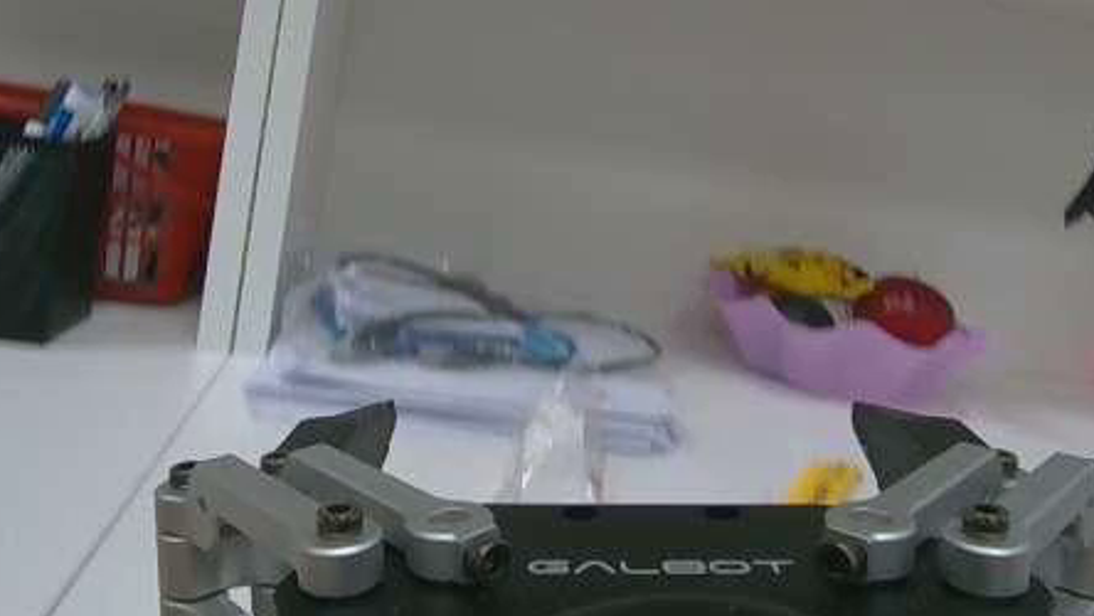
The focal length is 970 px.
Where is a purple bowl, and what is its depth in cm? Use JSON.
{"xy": [856, 363], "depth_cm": 65.5}
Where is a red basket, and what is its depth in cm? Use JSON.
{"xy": [166, 154], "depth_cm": 58.0}
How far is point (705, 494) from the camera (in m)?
0.462
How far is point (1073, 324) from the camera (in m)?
0.900
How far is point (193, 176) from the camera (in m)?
0.589
